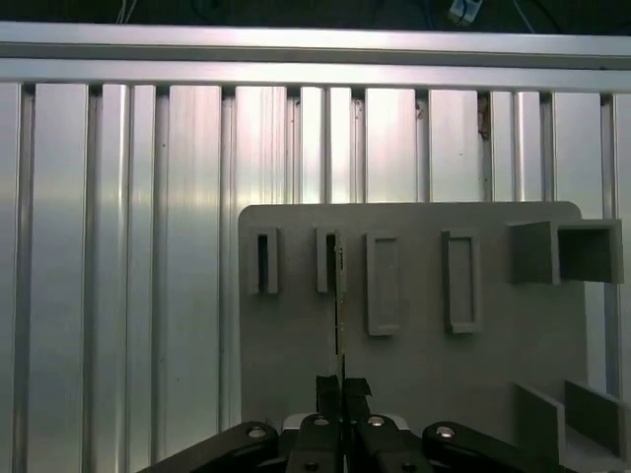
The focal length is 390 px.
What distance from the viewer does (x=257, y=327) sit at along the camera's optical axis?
0.224 m

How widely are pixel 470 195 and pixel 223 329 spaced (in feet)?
0.560

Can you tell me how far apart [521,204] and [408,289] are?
86 millimetres

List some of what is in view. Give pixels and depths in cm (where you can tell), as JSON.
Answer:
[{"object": "memory stick", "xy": [340, 296]}, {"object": "tray", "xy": [424, 374], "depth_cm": 22.6}]

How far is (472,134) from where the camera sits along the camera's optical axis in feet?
0.793

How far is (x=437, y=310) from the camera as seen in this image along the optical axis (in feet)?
0.743

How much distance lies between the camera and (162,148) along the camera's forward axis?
9.33 inches

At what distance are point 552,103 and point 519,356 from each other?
0.158 metres

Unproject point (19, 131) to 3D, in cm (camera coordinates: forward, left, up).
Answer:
(23.2, 17.7, 6.7)

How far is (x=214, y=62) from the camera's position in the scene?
237 millimetres

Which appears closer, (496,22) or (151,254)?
(151,254)

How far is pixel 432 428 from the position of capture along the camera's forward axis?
0.108m

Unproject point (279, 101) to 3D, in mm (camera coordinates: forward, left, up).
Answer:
(238, 21, 86)

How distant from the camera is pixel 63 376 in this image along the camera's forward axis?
226 millimetres

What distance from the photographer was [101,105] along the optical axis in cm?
23.8

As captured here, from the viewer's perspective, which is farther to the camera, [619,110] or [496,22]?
[496,22]

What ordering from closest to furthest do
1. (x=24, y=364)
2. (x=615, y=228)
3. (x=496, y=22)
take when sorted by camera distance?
(x=615, y=228) → (x=24, y=364) → (x=496, y=22)

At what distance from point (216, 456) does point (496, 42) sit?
26.9 cm
